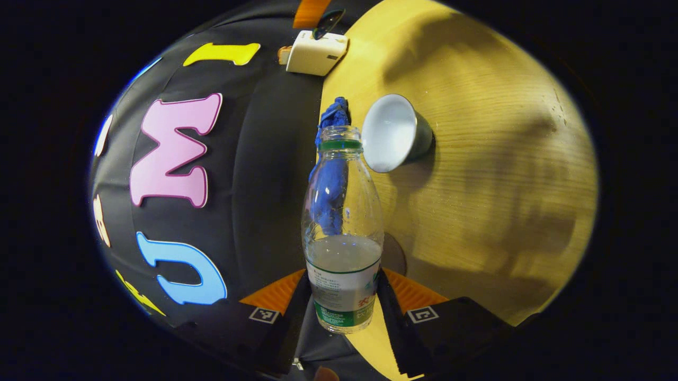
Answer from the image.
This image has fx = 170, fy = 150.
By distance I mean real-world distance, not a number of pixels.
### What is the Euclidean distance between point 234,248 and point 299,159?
14.0 inches.

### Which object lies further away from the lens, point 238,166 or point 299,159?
Point 299,159.

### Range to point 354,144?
3.8 inches.

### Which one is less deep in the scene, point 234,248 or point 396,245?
Point 396,245.

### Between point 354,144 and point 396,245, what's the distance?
6.3 inches.

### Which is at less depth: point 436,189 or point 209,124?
Point 436,189.

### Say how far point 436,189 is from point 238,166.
17.5 inches.

